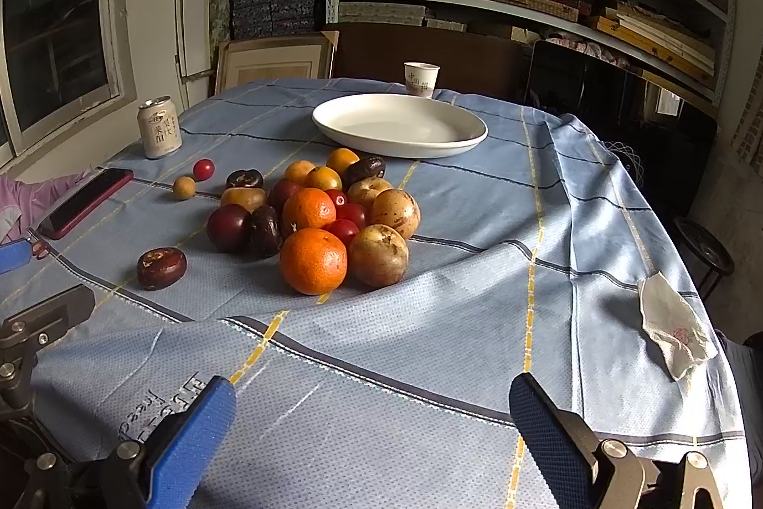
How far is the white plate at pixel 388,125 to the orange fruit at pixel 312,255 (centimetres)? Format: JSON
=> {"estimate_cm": 37.2}
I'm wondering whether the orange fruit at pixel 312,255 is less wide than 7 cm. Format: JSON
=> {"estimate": true}
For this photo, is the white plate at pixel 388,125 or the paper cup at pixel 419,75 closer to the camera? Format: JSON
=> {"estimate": "white plate"}
